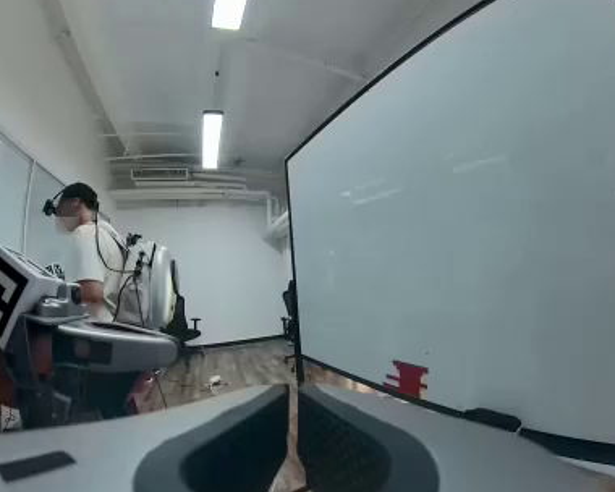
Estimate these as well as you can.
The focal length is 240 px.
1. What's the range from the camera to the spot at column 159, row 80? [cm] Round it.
approx. 221 cm
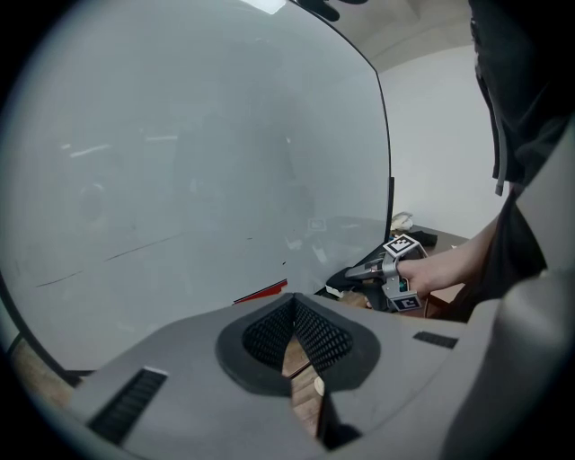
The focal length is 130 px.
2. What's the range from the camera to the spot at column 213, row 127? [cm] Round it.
approx. 14 cm
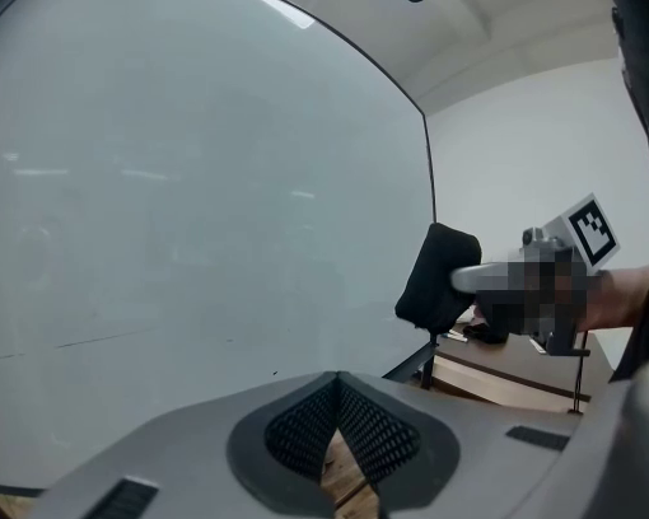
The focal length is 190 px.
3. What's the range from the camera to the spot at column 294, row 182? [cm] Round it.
approx. 29 cm
